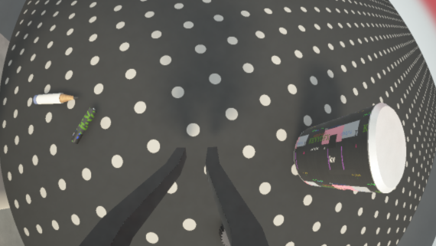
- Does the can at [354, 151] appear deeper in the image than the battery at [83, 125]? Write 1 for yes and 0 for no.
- 0
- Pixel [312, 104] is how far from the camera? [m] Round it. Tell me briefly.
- Depth: 0.21 m.
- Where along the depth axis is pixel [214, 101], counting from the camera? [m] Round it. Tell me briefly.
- Roughly 0.19 m from the viewpoint.
